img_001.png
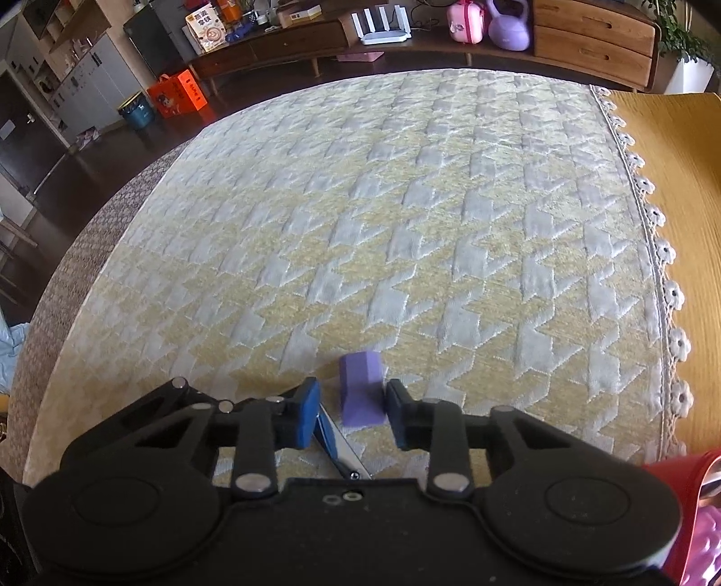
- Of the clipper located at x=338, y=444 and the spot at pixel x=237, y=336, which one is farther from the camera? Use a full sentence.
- Comparing how far the spot at pixel x=237, y=336 and the clipper located at x=338, y=444 are from the camera, the farther is the spot at pixel x=237, y=336.
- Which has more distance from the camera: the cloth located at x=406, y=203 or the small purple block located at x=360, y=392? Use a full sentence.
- Of the small purple block located at x=360, y=392 and the cloth located at x=406, y=203, the one sitting further away is the cloth.
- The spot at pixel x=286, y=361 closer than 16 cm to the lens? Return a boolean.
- False
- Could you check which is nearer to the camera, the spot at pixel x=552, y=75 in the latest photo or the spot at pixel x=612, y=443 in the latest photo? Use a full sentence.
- Of the spot at pixel x=552, y=75 in the latest photo and the spot at pixel x=612, y=443 in the latest photo, the camera is closer to the spot at pixel x=612, y=443 in the latest photo.
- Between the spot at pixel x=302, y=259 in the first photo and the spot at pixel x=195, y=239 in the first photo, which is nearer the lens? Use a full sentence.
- When the spot at pixel x=195, y=239 in the first photo and the spot at pixel x=302, y=259 in the first photo are compared by distance to the camera, the closer is the spot at pixel x=302, y=259 in the first photo.
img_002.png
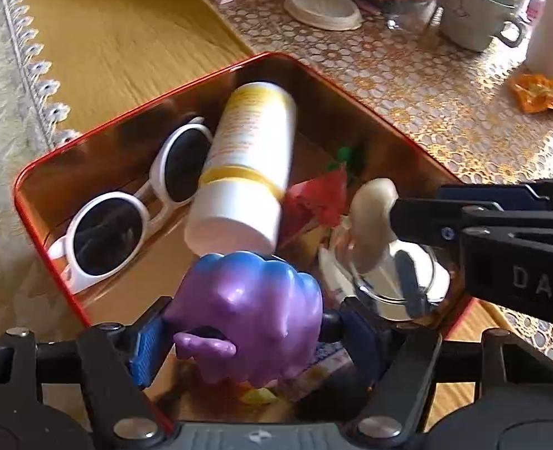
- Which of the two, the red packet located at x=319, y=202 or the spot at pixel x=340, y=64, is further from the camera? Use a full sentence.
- Of the red packet located at x=319, y=202 and the spot at pixel x=340, y=64, the camera is farther from the spot at pixel x=340, y=64.
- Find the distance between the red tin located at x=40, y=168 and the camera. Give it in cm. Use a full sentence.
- The camera sees the red tin located at x=40, y=168 at a depth of 17.3 cm.
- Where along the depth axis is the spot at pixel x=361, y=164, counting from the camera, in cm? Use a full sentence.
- In camera coordinates, the spot at pixel x=361, y=164 has a depth of 25.9 cm.
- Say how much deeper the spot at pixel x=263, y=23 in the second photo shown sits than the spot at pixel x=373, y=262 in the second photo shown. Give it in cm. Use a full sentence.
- The camera's distance to the spot at pixel x=263, y=23 in the second photo shown is greater than its distance to the spot at pixel x=373, y=262 in the second photo shown by 20.4 cm.
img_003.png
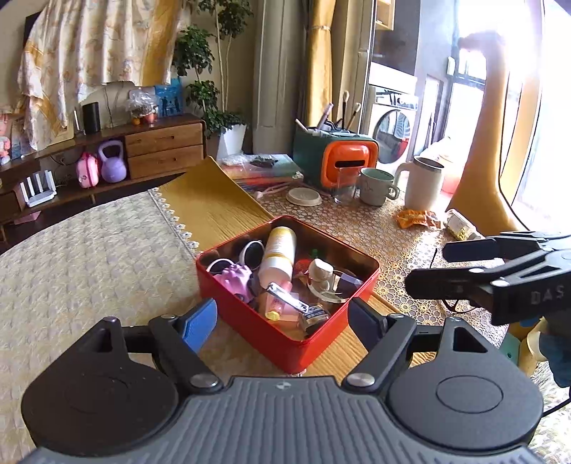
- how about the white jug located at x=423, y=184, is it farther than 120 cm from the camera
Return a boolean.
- False
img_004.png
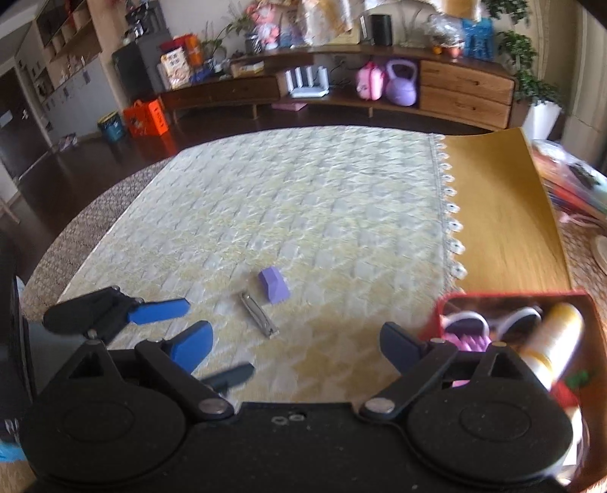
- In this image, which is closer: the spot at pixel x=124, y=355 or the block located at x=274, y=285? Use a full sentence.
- Between the spot at pixel x=124, y=355 and the block located at x=274, y=285, the one that comes first in depth is the spot at pixel x=124, y=355.
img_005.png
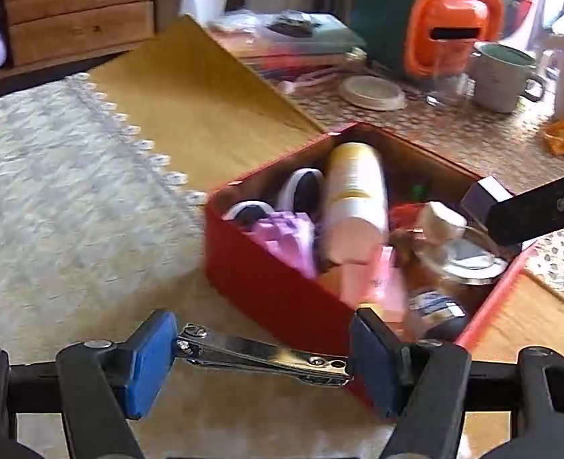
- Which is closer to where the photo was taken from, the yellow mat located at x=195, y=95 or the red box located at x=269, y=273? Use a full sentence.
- From the camera's viewpoint, the closer of the yellow mat located at x=195, y=95 and the red box located at x=269, y=273 is the red box.
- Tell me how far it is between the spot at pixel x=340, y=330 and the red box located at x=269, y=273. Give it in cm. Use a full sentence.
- In the real scene, the spot at pixel x=340, y=330 and the red box located at x=269, y=273 are separated by 5.4 cm, point to point.
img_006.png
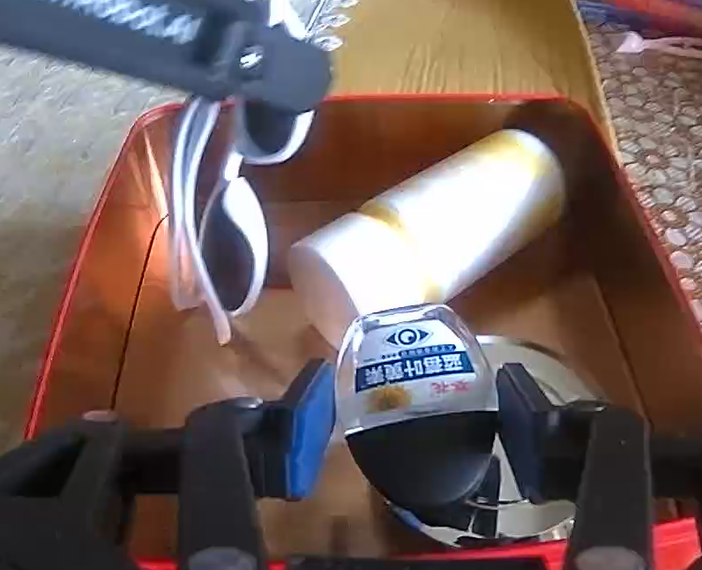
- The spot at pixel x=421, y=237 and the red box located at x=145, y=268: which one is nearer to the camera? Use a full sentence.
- Between the spot at pixel x=421, y=237 and the red box located at x=145, y=268, the one more in the foreground is the spot at pixel x=421, y=237.
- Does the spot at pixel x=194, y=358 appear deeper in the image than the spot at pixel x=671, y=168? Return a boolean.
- False
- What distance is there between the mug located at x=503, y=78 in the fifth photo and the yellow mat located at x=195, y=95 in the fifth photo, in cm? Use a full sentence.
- The 3D distance between the mug located at x=503, y=78 in the fifth photo and the yellow mat located at x=195, y=95 in the fifth photo comes to 39.1 cm.
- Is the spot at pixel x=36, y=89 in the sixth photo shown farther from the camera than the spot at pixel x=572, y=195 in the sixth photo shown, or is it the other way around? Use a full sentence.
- Of the spot at pixel x=36, y=89 in the sixth photo shown and the spot at pixel x=572, y=195 in the sixth photo shown, the camera is farther from the spot at pixel x=36, y=89 in the sixth photo shown.
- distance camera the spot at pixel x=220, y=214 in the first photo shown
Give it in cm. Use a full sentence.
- Measured from the camera, the spot at pixel x=220, y=214 in the first photo shown is 28.7 cm away.
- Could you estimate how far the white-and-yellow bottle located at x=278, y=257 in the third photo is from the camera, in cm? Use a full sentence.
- Relative to the camera, the white-and-yellow bottle located at x=278, y=257 in the third photo sits at a depth of 36.3 cm.
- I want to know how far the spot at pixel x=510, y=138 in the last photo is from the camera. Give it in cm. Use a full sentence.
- Looking through the camera, the spot at pixel x=510, y=138 in the last photo is about 24.7 cm away.
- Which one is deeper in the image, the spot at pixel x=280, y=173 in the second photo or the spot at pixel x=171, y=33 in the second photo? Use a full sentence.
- Looking at the spot at pixel x=171, y=33 in the second photo and the spot at pixel x=280, y=173 in the second photo, the one further back is the spot at pixel x=171, y=33 in the second photo.
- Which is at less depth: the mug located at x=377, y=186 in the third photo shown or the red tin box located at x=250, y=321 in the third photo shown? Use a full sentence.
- Depth-wise, of the mug located at x=377, y=186 in the third photo shown and the red tin box located at x=250, y=321 in the third photo shown, the nearer is the red tin box.
